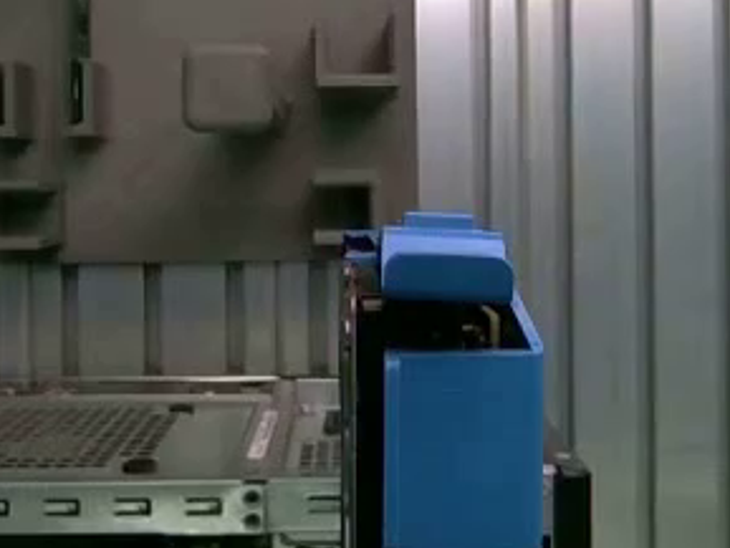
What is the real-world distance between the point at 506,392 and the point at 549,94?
37.6 cm

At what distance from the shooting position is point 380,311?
0.13 meters

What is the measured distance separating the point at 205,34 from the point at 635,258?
0.764 ft

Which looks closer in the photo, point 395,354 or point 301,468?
point 395,354

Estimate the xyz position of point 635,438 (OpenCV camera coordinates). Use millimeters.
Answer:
(131, 79, 494)

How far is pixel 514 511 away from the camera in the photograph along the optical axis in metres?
0.13

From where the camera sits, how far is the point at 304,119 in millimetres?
470

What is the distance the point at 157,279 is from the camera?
48.2cm

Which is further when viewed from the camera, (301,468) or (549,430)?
(549,430)

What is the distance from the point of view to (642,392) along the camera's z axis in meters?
0.49

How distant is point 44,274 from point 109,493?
19.2 cm

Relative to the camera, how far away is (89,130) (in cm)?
44.6

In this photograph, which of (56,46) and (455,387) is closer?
(455,387)

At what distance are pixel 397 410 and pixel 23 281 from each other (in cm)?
39.5

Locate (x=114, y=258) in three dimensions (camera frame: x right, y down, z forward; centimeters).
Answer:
(-11.8, -0.8, 47.4)

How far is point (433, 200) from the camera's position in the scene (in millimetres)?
481

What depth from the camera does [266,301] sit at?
0.48 metres

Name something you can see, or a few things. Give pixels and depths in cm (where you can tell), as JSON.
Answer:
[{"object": "grey fixture plate", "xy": [198, 34]}, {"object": "disk", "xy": [453, 428], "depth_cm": 12.4}]
